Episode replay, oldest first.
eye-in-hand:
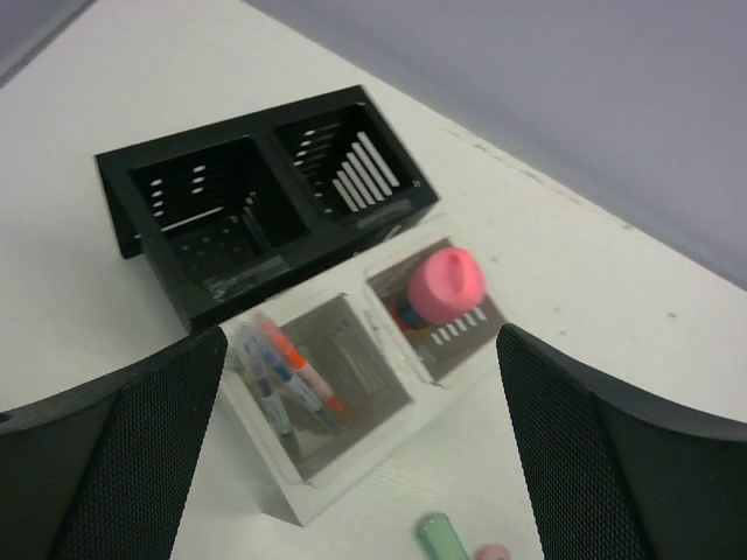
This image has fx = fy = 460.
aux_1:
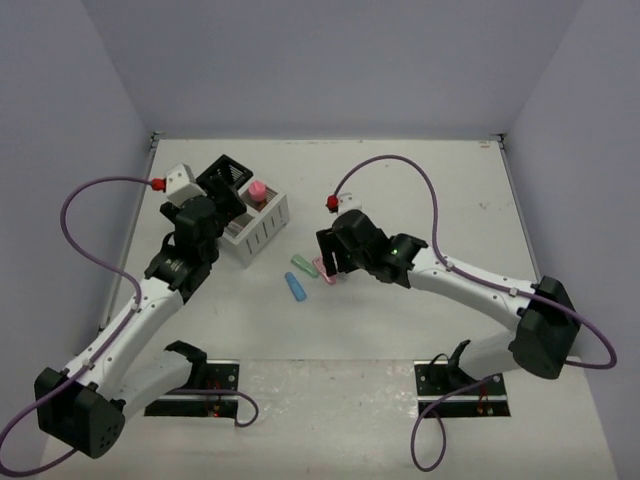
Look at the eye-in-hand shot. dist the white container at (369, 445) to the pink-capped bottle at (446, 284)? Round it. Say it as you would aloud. Four inches.
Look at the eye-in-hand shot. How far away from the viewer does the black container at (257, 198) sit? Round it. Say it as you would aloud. Twelve inches.
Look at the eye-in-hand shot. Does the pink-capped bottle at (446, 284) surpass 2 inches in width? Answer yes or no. No.
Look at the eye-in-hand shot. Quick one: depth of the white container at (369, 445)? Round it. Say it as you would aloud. Nine inches.
